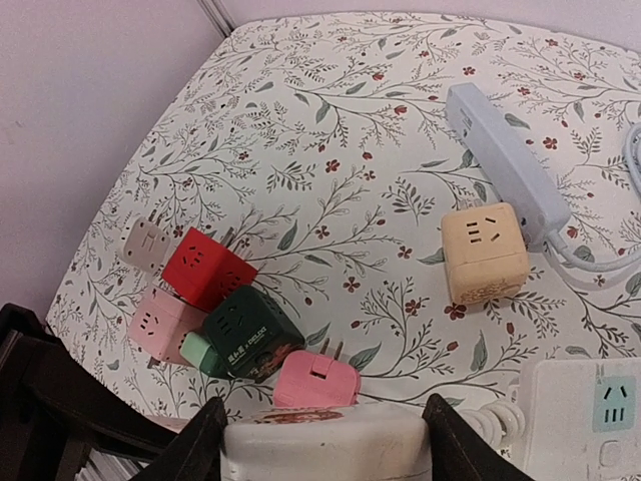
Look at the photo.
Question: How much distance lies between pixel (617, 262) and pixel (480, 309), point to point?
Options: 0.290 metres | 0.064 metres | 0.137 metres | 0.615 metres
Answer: 0.137 metres

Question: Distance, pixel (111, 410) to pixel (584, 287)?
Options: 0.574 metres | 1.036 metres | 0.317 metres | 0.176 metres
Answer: 0.317 metres

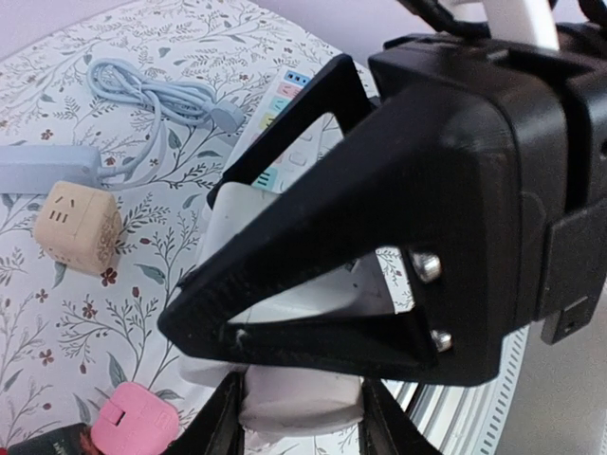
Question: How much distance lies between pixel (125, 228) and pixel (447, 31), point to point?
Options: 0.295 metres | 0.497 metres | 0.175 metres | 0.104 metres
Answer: 0.295 metres

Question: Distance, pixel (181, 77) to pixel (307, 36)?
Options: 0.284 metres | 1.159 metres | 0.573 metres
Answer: 0.284 metres

